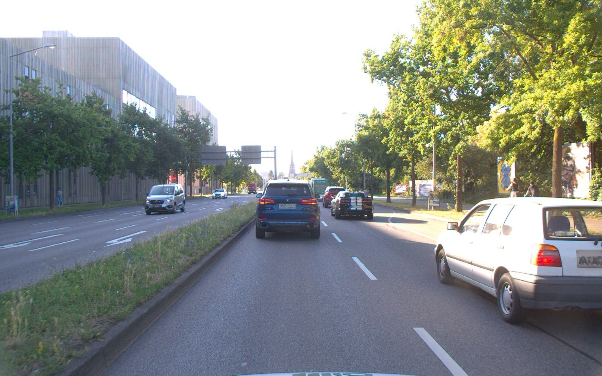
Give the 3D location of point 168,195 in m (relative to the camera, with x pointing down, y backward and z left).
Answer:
(0.63, -31.71, 8.59)

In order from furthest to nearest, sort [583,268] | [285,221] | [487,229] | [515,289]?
[285,221], [487,229], [515,289], [583,268]

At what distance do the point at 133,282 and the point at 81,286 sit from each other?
0.72 m

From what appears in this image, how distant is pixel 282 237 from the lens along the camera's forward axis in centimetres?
1565

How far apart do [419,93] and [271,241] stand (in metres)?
16.8

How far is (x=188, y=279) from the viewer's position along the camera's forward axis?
7.66 meters

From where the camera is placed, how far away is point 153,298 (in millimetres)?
6137

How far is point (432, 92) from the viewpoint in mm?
23275

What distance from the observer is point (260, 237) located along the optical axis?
14945 mm

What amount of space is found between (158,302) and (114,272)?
4.53ft

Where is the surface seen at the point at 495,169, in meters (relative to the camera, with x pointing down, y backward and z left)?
(-1.27, -44.19, -16.55)

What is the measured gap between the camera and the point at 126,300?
5701mm

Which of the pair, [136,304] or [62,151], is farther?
[62,151]

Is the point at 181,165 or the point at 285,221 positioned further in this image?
the point at 181,165

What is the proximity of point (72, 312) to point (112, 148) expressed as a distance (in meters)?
43.3

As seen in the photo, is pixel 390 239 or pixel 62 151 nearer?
pixel 390 239

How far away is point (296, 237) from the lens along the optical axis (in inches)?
618

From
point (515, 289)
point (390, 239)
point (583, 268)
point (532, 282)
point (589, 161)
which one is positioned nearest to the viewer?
point (583, 268)

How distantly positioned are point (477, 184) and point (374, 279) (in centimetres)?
3955

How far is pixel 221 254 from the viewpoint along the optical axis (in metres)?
11.2

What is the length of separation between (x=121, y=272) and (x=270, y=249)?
5.64m

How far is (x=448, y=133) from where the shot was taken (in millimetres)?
24866

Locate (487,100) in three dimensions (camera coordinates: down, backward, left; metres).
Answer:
(-3.88, -24.44, -8.76)
